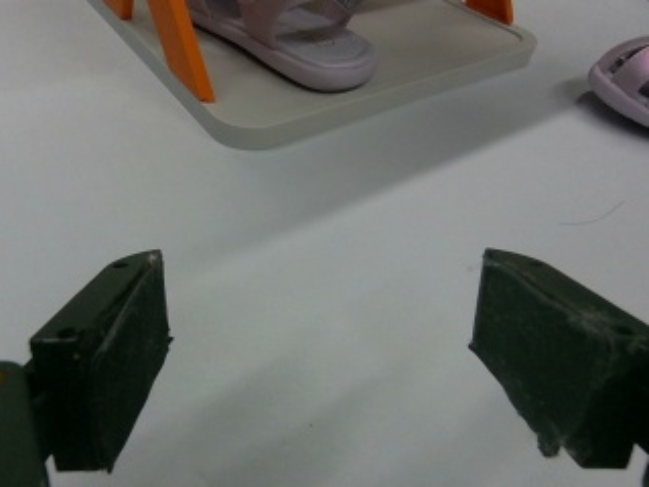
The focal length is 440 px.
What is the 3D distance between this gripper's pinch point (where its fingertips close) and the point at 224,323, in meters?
0.05

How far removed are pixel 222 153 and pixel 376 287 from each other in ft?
0.32

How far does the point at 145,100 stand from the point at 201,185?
0.248 ft

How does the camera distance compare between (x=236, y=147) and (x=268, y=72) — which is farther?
(x=268, y=72)

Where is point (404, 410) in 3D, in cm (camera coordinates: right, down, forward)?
(2.3, 4.9, 13.0)

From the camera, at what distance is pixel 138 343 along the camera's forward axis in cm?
7.7

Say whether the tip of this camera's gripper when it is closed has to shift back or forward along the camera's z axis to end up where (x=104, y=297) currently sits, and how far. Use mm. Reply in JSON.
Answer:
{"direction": "back", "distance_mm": 43}

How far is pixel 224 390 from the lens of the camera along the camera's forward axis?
0.412ft

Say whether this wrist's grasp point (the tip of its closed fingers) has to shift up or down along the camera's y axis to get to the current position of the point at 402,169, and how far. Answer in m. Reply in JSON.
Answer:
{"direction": "up", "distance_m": 0.042}

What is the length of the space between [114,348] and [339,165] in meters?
0.15

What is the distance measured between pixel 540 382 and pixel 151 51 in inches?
9.67

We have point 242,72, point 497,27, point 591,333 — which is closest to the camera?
point 591,333

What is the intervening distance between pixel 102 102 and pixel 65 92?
22 millimetres

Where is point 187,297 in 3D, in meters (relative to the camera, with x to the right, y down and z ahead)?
(-0.046, 0.018, 0.145)

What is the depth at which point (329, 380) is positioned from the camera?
133 mm

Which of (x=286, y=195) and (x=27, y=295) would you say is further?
(x=286, y=195)

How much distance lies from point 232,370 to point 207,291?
0.03 metres

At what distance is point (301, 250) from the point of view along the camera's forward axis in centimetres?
16.7

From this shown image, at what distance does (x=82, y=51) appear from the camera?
248 millimetres

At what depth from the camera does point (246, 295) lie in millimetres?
149

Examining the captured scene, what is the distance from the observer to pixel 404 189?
0.20 m

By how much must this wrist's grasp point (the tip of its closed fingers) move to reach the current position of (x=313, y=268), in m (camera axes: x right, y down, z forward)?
(-0.004, 0.002, 0.048)

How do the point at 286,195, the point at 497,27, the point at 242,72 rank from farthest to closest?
the point at 497,27, the point at 242,72, the point at 286,195

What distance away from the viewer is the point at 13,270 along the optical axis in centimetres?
14.1

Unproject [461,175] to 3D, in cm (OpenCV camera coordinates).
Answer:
(6.4, -3.2, 21.4)

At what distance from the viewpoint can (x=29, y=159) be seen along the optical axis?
180 mm

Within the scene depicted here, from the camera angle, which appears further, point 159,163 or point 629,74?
point 629,74
